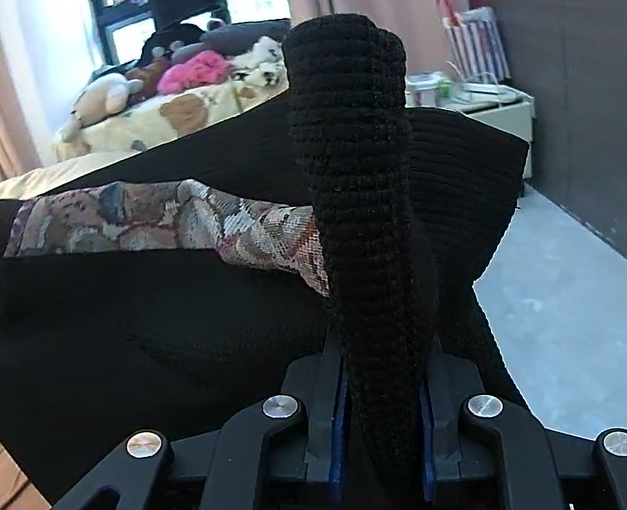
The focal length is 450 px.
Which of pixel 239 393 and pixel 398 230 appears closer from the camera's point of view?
pixel 398 230

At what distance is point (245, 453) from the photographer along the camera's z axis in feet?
0.218

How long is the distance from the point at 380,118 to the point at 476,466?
0.056 meters

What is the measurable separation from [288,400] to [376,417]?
0.017m

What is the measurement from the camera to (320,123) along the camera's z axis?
0.215 feet

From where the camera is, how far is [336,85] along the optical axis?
0.063m

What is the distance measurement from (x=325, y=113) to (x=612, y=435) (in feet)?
0.227

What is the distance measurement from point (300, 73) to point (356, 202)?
0.021 m

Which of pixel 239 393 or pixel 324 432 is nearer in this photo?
pixel 324 432

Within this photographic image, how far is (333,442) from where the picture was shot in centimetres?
7.4

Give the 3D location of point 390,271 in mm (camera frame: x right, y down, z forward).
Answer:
(12, 3, 72)

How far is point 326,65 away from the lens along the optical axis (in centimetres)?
6.2

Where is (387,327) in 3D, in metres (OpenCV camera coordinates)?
(0.012, 0.012, 0.076)

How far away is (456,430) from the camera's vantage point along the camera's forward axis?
0.235ft

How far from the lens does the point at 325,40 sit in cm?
6.1

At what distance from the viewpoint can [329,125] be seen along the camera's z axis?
65 mm

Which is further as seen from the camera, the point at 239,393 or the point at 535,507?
the point at 239,393
